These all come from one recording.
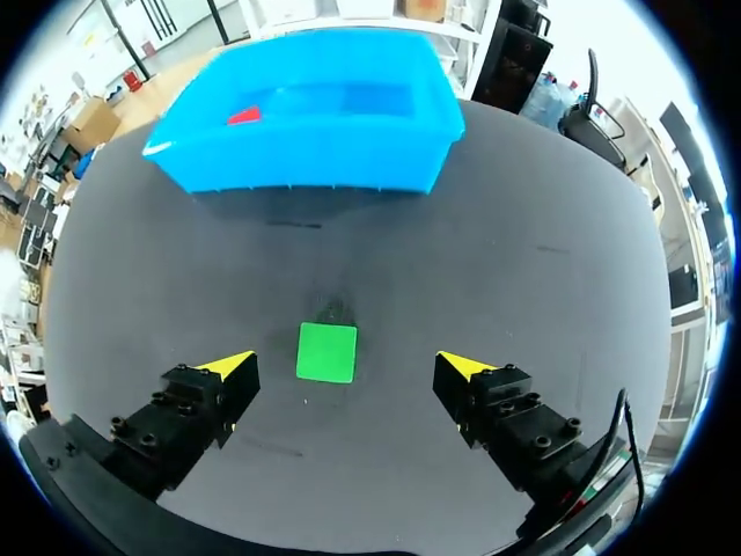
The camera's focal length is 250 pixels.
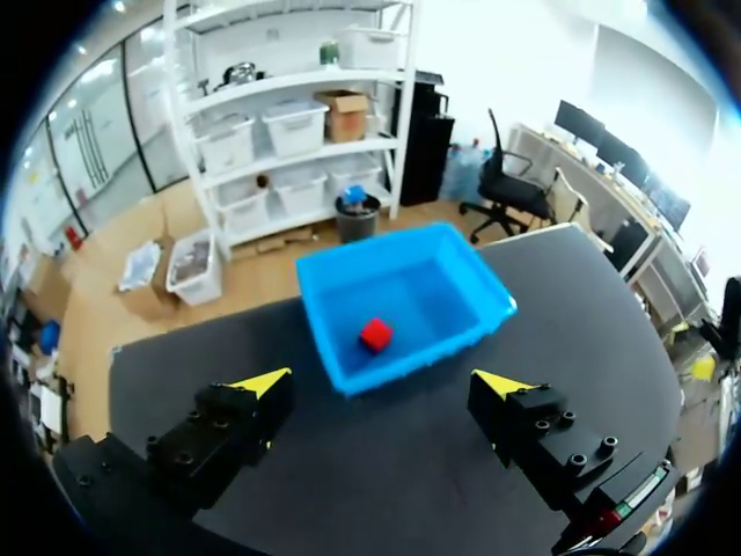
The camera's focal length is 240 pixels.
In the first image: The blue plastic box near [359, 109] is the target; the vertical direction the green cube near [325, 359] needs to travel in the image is up.
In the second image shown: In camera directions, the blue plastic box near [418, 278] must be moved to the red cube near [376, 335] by 6 cm left, 7 cm down and 9 cm back.
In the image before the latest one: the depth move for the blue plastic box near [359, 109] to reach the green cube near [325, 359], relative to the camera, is closer
